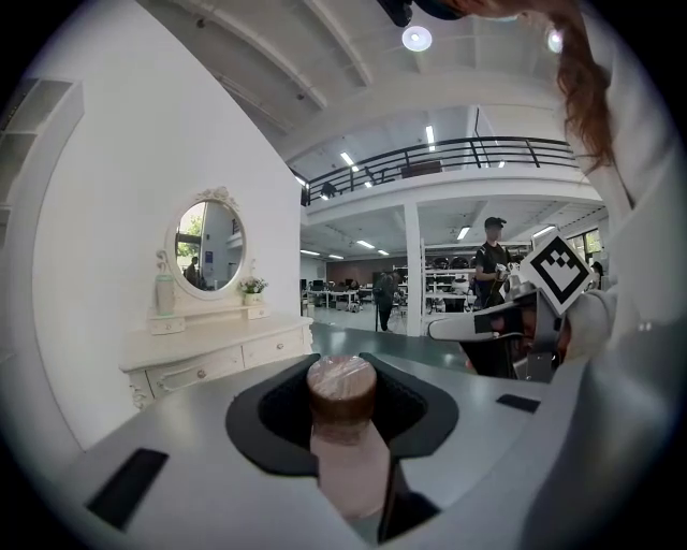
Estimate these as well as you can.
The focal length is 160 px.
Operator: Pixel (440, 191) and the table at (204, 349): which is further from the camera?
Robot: pixel (440, 191)
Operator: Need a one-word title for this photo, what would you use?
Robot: Workshop
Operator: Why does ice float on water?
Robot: Ice is less dense than liquid water because its molecules spread out as it freezes.
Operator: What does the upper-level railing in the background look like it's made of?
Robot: It looks like black-painted metal.
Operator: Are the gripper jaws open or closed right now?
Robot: Partly open, around an object
